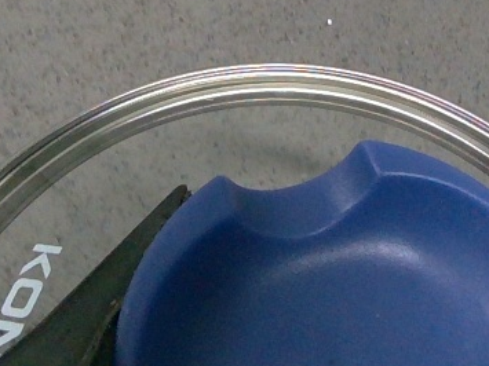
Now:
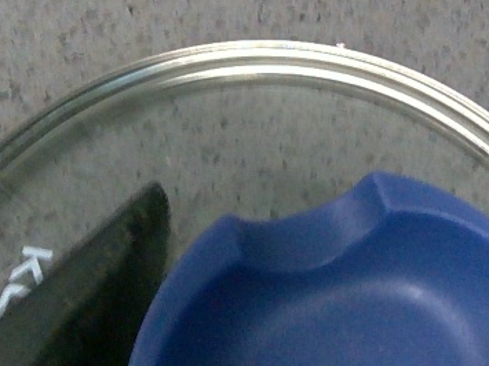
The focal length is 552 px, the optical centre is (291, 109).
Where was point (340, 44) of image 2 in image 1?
hidden
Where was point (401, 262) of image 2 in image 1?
moved
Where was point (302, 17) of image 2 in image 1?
hidden
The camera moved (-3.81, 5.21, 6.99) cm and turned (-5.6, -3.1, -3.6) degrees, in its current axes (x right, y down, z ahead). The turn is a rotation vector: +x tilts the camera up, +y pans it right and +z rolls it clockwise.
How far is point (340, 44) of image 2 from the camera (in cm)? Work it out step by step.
Match in image 1: hidden, so can't triangulate
Estimated depth ≈ 15.6 cm
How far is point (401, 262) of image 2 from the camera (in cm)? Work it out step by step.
Match in image 1: it moved, so can't triangulate
Estimated depth ≈ 7.6 cm
